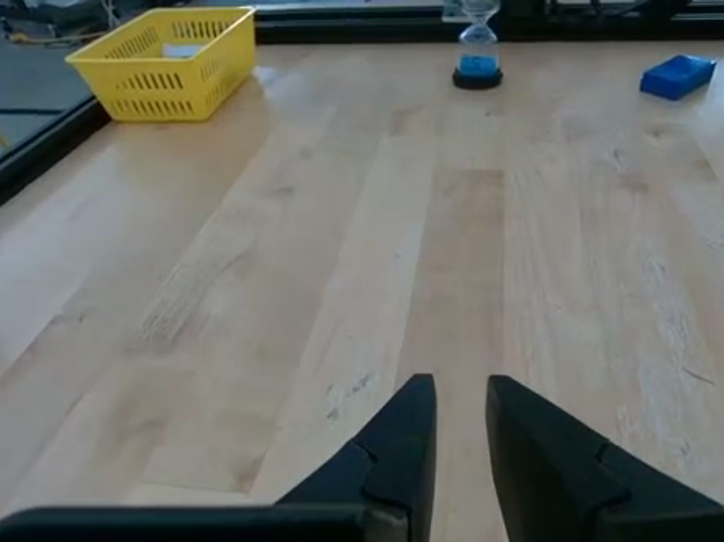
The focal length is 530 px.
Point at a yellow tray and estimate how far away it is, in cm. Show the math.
Position in the image: (148, 87)
Endpoints: (71, 64), (253, 64)
Span in pixels = 253 - 71 = 182 px
True span ≈ 15.7 cm
Depth = focal length × true span / span in pixels = 530 × 15.7 / 182 = 45.7 cm
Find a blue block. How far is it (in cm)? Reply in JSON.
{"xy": [683, 72], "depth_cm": 44.1}
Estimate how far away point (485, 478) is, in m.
0.20
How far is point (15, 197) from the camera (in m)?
0.38
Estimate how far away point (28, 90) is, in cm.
284.3
